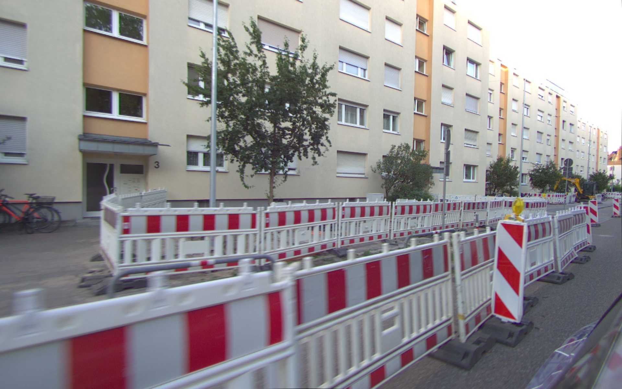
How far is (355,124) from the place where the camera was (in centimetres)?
1817

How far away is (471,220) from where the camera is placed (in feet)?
38.4

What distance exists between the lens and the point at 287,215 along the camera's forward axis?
595 centimetres

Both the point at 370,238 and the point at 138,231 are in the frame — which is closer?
the point at 138,231

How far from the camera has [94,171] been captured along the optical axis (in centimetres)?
1150

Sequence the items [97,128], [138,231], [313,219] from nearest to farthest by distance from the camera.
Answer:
[138,231]
[313,219]
[97,128]

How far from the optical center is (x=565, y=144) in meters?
47.8

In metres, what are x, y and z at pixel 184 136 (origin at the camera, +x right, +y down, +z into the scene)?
(-4.82, -2.06, 12.66)

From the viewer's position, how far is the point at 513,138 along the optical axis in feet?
121

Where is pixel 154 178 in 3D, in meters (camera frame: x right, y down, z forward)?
(-5.72, -0.43, 12.07)

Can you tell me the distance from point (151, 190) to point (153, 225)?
22.1 ft

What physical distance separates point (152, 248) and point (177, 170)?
19.2 ft

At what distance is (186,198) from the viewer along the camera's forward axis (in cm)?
1279

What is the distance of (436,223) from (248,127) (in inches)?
285

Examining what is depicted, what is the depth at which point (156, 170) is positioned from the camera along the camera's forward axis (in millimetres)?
12126

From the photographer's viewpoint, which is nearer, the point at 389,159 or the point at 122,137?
the point at 122,137

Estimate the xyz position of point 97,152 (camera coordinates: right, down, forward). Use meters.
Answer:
(-7.40, -1.29, 11.36)

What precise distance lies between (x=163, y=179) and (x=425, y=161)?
14221mm

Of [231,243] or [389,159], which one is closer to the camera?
[231,243]

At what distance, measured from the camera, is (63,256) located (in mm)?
6330

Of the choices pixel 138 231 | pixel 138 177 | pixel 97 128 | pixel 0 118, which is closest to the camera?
pixel 138 231

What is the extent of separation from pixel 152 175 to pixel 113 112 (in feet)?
14.8

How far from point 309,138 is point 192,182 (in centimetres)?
500
